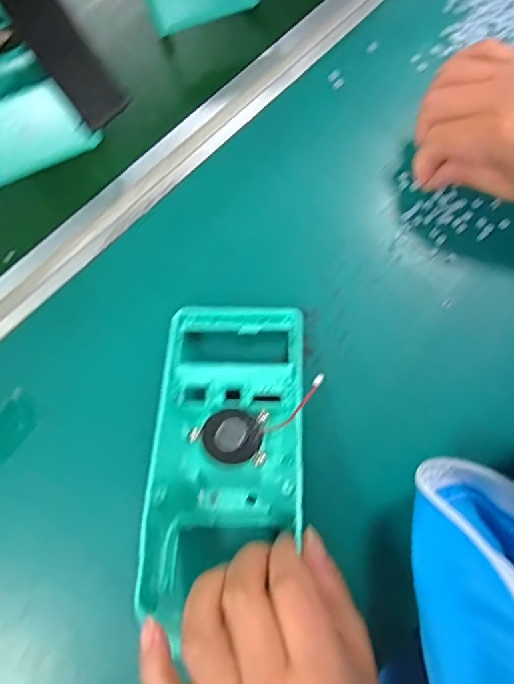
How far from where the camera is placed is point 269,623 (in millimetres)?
237

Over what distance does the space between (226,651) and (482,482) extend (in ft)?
0.501

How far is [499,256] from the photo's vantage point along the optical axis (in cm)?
33.4

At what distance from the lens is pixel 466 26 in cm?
36.9

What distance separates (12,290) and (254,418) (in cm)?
19.0

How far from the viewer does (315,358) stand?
33.3 centimetres

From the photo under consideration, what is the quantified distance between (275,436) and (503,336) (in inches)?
6.38

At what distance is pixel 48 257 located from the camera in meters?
0.371

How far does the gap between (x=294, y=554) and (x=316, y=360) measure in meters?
0.119

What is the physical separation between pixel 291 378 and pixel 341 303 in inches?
2.62

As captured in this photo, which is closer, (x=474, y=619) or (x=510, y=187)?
(x=474, y=619)

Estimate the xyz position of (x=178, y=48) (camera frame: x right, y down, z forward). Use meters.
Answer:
(-0.060, -0.227, 0.399)

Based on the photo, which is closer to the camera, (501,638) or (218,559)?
(501,638)

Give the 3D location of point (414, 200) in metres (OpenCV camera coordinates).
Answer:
(0.108, -0.097, 0.346)

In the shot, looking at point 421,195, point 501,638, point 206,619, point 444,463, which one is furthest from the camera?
point 421,195

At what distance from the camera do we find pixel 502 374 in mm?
328

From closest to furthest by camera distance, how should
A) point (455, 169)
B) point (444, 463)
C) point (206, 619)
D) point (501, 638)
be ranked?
point (501, 638)
point (206, 619)
point (444, 463)
point (455, 169)

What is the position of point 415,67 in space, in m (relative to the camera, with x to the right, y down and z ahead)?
(0.117, -0.203, 0.369)

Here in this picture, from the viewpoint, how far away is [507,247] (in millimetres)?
336

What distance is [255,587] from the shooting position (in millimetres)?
244

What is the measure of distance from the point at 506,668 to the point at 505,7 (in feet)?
1.399

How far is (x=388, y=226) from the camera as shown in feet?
1.124

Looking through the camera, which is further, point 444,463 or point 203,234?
point 203,234
